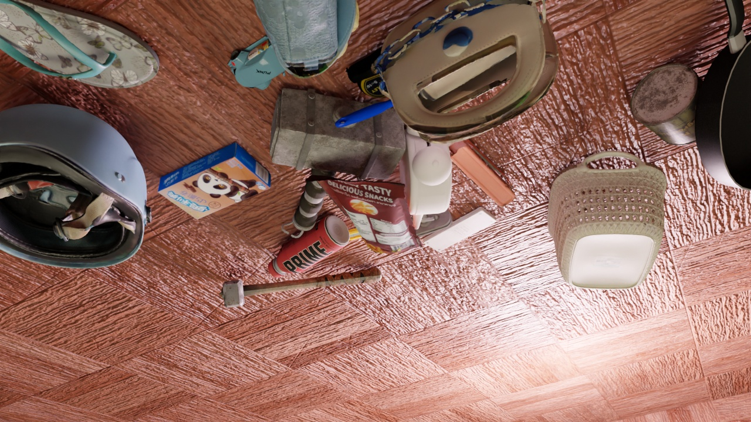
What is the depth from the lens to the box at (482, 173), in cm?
85.4
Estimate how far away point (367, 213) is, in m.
0.741
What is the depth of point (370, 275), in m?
1.050
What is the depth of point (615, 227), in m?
0.854
